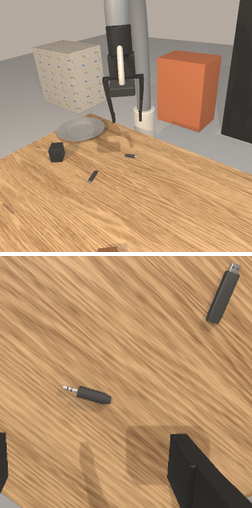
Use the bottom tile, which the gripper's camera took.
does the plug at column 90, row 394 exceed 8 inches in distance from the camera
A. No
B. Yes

B. Yes

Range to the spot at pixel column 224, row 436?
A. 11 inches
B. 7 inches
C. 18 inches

A. 11 inches

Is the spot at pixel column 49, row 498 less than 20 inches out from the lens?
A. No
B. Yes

B. Yes

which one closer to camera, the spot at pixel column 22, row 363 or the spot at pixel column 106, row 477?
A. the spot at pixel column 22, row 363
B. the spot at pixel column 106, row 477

A. the spot at pixel column 22, row 363

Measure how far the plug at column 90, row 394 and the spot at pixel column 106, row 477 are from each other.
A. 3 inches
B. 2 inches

A. 3 inches

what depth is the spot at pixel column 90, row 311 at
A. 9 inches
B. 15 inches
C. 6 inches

A. 9 inches

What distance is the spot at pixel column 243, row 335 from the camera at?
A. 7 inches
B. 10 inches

B. 10 inches

